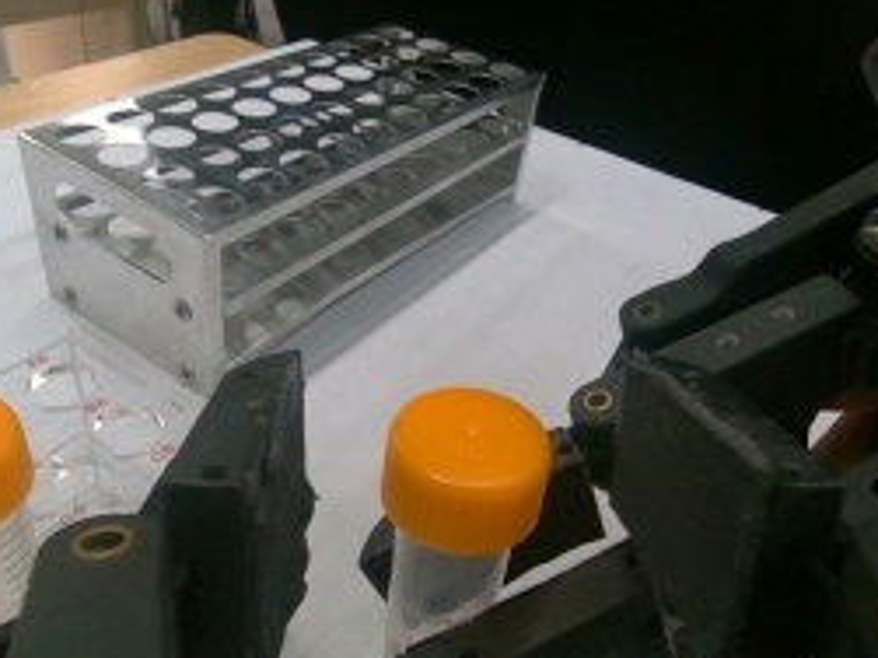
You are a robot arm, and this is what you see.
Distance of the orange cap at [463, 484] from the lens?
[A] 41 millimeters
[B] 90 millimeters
B
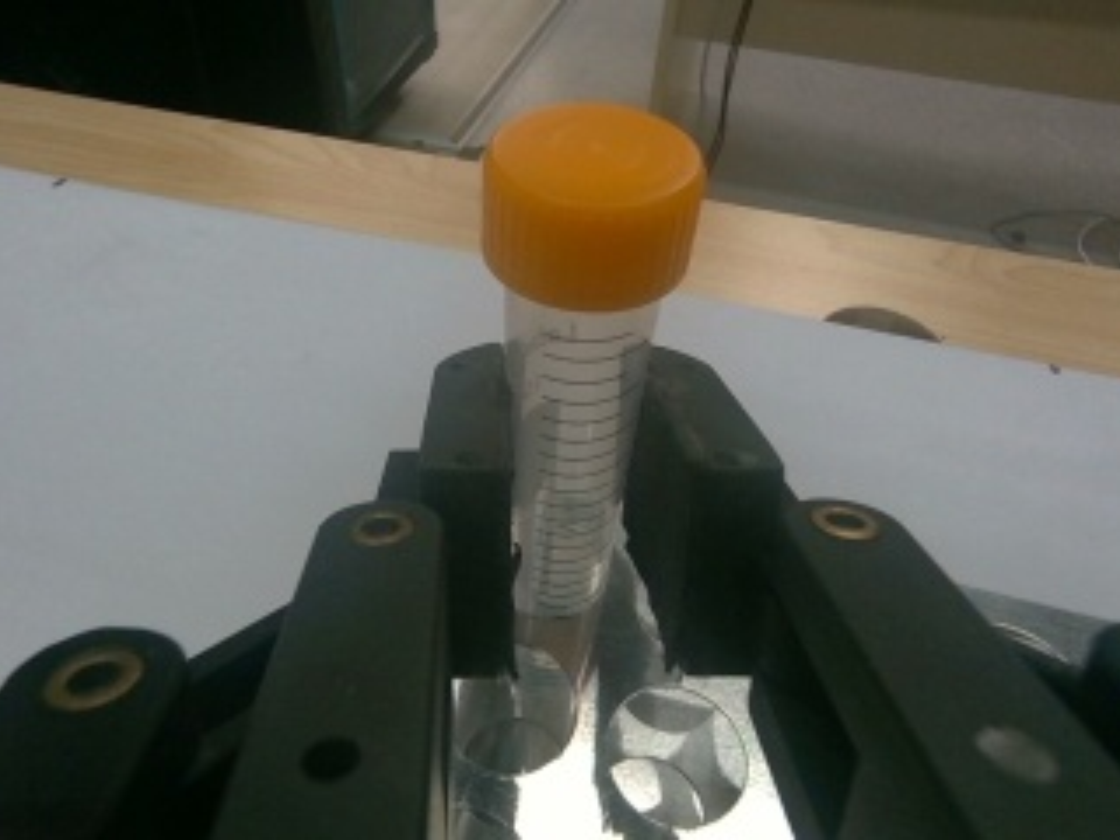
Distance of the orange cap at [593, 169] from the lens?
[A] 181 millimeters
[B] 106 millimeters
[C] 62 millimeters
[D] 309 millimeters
C
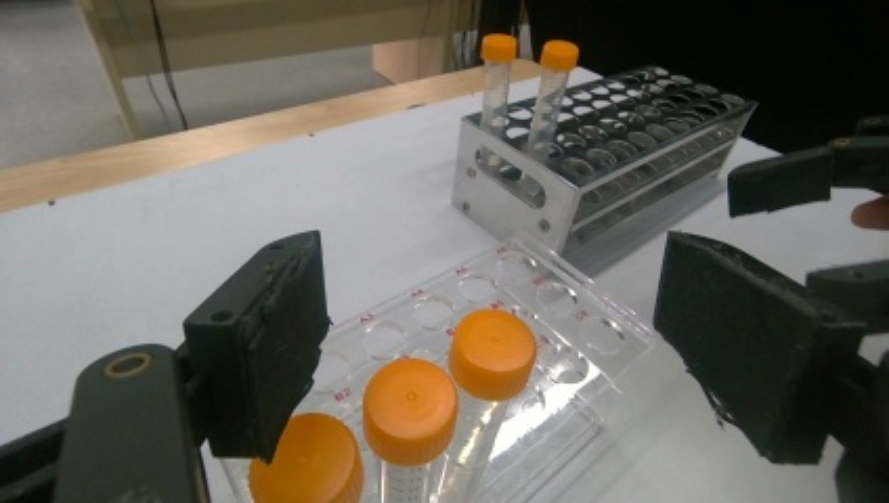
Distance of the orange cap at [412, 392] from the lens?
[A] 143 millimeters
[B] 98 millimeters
B
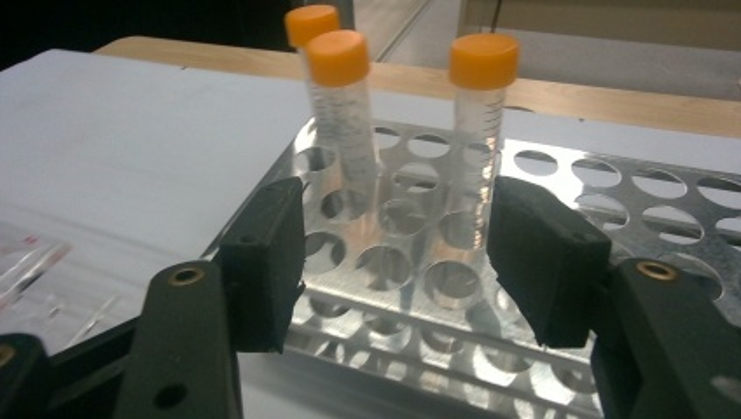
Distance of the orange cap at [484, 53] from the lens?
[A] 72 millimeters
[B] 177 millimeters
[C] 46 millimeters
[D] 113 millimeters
D
